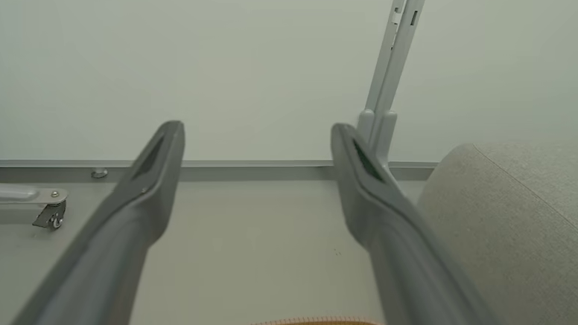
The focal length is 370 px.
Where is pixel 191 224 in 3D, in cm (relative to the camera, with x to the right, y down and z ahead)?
(-22.4, 14.2, 83.7)

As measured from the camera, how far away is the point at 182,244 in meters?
0.788

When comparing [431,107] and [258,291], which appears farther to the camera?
[431,107]

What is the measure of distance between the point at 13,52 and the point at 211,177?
54.9 cm

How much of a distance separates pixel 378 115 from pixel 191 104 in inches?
19.17

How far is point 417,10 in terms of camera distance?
2.788ft

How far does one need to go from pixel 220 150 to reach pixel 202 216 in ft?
0.551

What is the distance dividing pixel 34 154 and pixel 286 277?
63.1 centimetres

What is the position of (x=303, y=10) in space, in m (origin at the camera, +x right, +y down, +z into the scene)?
(0.034, -0.337, 0.778)

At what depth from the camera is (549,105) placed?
3.674ft

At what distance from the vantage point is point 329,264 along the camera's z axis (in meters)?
0.824

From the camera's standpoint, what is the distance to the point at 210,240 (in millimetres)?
811

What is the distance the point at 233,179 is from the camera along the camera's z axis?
39.61 inches

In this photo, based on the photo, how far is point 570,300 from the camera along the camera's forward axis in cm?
47.7

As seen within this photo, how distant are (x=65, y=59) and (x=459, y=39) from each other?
92.2 centimetres

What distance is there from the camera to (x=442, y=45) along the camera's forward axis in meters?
0.917

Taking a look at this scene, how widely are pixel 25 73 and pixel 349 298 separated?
801mm

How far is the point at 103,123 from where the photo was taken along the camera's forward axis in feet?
2.596

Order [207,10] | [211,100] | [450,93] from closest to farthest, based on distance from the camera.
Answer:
[207,10]
[211,100]
[450,93]

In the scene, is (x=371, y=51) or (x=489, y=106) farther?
(x=489, y=106)

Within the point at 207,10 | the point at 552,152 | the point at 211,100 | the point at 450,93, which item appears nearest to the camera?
the point at 552,152

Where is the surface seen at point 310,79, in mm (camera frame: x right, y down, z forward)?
(52, -202, 876)

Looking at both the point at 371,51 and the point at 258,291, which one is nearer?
the point at 258,291
